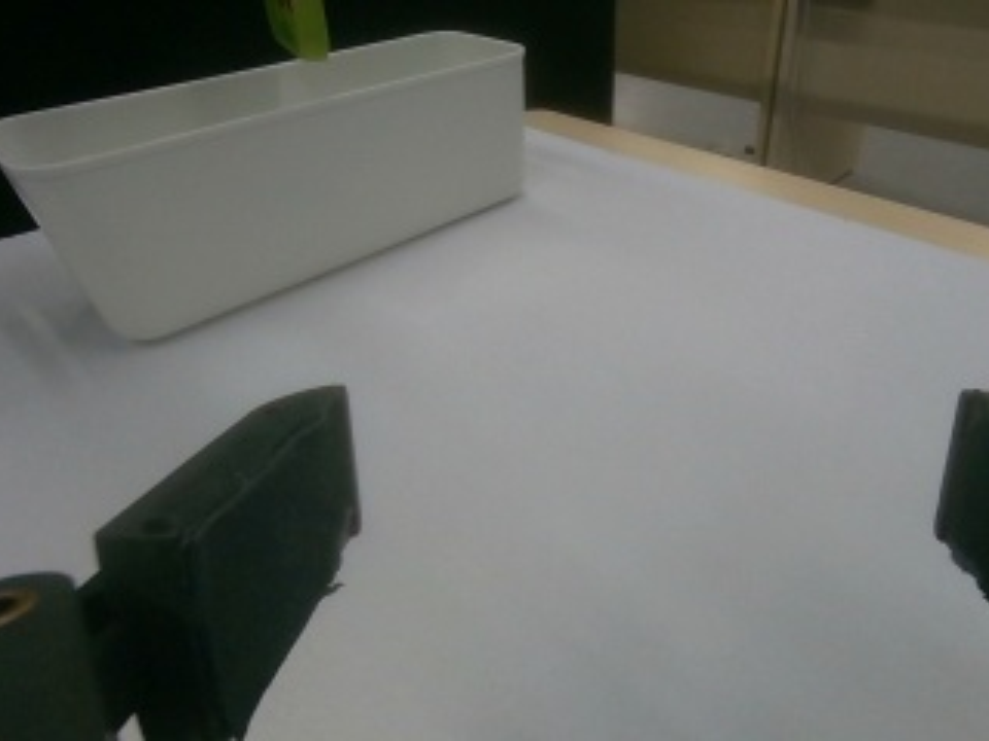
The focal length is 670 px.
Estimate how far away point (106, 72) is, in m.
0.787
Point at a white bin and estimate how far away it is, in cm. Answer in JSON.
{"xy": [270, 186], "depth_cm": 33.6}
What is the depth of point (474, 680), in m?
0.194
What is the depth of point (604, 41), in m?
1.417
